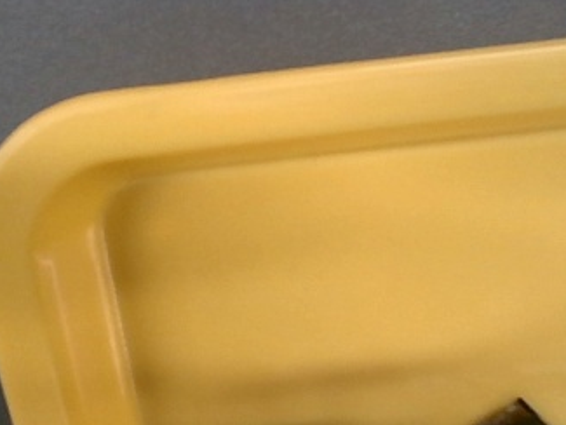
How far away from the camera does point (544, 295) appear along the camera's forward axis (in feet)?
0.63

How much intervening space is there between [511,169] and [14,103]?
0.426 ft

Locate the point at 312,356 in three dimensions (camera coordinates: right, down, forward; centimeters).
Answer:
(0.8, 4.1, 19.2)

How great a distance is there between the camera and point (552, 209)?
0.605 feet

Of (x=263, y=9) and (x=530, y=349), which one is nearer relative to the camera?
(x=263, y=9)

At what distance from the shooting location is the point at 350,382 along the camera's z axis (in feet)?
0.64

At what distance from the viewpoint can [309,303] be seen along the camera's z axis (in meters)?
0.19

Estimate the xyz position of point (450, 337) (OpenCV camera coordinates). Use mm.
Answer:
(48, 36, 193)

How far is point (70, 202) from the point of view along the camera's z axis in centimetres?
15.6

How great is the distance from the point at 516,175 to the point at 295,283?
6.5 centimetres

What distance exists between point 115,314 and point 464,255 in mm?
97

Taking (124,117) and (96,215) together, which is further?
(96,215)

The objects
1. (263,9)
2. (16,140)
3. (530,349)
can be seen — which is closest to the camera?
(16,140)

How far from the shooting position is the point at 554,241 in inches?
7.35

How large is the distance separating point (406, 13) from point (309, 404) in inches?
4.35

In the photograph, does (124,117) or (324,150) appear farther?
(324,150)

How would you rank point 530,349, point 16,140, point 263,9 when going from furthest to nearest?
point 530,349
point 263,9
point 16,140

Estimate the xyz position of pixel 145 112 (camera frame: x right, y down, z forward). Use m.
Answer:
(-0.029, -0.021, 0.144)

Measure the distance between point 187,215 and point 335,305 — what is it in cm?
4.8

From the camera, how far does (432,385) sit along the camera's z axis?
19.6cm

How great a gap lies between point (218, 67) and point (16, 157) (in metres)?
0.06

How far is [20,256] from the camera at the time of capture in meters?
0.15

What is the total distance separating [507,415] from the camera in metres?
0.20
